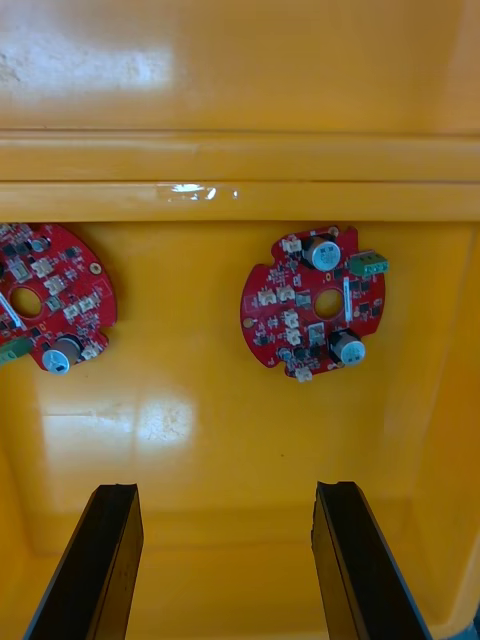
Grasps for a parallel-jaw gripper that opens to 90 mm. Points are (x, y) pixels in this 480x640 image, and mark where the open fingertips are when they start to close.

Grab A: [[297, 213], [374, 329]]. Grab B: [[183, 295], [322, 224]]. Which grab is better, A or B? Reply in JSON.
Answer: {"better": "A", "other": "slips"}

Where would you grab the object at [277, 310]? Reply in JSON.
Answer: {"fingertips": [[223, 301], [362, 231]]}

